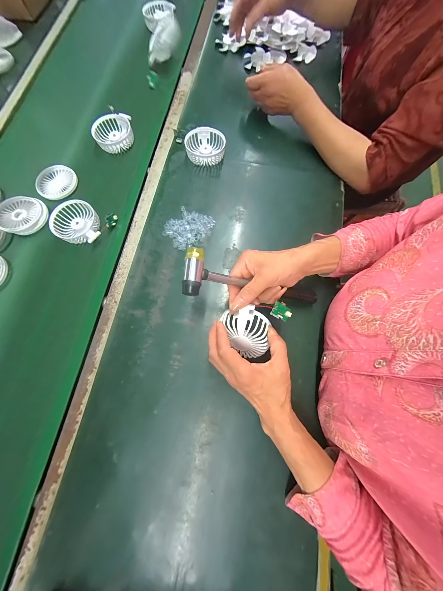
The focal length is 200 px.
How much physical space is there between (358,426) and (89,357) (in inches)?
16.28

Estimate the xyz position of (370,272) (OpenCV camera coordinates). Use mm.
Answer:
(217, -34, 284)

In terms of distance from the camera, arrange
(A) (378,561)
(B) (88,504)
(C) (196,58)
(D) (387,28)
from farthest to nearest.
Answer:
(C) (196,58), (D) (387,28), (B) (88,504), (A) (378,561)

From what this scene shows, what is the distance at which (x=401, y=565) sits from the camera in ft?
0.66

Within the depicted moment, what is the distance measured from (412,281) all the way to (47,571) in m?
0.60

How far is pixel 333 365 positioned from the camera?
0.907 ft

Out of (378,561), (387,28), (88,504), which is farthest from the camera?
(387,28)

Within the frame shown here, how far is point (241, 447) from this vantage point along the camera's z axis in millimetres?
313

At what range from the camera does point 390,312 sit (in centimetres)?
22.9

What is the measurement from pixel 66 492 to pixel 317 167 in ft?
2.50

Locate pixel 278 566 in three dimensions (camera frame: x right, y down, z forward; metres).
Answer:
(0.081, 0.384, 0.278)

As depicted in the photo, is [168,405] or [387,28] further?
[387,28]

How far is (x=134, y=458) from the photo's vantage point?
306mm

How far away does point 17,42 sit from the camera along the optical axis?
0.58 m

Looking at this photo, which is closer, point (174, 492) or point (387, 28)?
point (174, 492)

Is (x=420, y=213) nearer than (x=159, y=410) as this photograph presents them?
Yes

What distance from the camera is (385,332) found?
0.23 meters

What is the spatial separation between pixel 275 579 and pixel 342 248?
0.48m

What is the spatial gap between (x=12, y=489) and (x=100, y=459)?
0.21m

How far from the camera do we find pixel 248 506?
0.29 m

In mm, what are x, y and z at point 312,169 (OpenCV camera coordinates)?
(209, -289, 448)

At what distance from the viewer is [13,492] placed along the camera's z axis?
34.9 cm

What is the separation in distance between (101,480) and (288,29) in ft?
3.70
